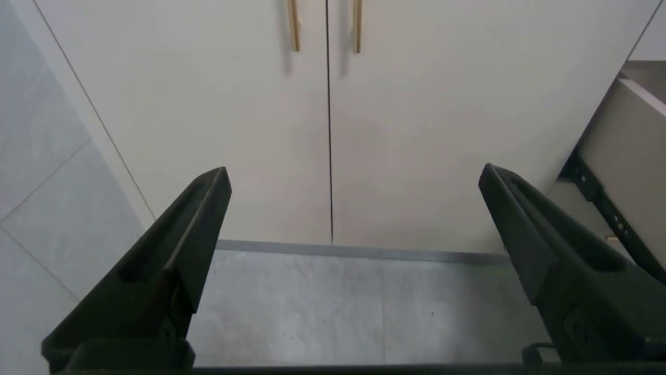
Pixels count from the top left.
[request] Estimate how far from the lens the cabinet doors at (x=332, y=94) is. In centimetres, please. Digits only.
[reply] 52.0
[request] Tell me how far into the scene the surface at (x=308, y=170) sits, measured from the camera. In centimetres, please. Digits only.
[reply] 62.7
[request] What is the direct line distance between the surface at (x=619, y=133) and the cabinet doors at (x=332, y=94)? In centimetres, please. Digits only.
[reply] 42.4
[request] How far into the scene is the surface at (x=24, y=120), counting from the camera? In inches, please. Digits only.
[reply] 19.1
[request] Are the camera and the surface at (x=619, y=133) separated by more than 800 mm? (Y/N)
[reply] N
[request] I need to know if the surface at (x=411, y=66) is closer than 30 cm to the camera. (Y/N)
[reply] N
